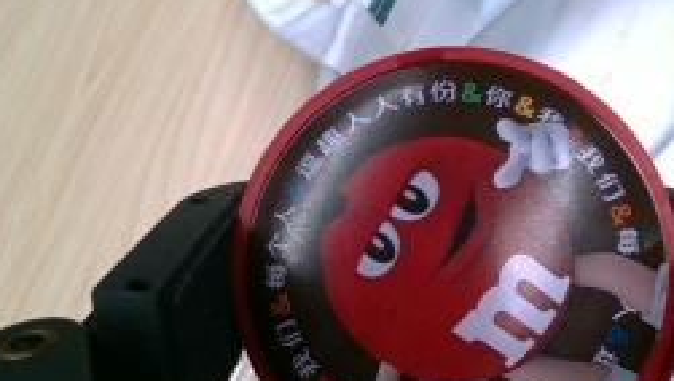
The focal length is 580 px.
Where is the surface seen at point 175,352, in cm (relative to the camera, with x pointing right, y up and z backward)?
(-1.7, -1.8, -6.4)

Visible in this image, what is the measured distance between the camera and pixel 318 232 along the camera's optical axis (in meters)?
0.077

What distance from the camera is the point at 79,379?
56mm

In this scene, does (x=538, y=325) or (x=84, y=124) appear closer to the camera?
(x=538, y=325)

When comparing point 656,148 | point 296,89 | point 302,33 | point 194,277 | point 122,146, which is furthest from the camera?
point 122,146

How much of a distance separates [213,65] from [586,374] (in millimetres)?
292

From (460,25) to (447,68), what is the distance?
18.4cm

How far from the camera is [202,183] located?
0.320 m

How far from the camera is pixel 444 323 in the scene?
0.234ft

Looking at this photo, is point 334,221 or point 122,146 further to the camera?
point 122,146

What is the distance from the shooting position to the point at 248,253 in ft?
0.260

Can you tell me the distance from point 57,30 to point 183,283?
344 millimetres

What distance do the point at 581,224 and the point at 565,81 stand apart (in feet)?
0.061

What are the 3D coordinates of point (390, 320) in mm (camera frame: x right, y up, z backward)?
(7, -16, -73)

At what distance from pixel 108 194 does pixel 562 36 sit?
0.828 feet

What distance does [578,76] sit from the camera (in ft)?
0.885

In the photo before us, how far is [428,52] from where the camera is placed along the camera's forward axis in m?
0.076

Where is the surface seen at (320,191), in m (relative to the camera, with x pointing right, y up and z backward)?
(-0.002, 0.000, -0.077)

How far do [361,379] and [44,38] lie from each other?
355 mm

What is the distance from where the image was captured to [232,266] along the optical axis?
8.0 centimetres

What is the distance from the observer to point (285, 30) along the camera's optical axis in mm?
242

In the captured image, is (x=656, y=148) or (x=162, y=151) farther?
(x=162, y=151)

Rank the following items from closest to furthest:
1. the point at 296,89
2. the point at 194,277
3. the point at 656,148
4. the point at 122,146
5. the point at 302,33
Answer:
1. the point at 194,277
2. the point at 302,33
3. the point at 656,148
4. the point at 296,89
5. the point at 122,146
